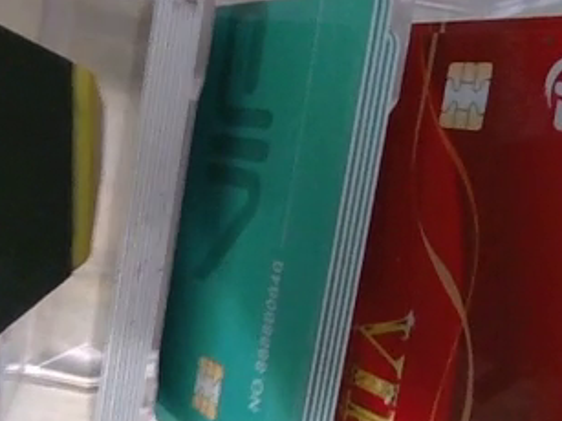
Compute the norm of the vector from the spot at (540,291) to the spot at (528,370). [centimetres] 1.1 cm
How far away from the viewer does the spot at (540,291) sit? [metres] 0.104 m
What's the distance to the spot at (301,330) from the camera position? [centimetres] 11.7 cm
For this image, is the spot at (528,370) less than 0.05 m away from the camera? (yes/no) no
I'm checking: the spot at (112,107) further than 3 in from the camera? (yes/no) yes
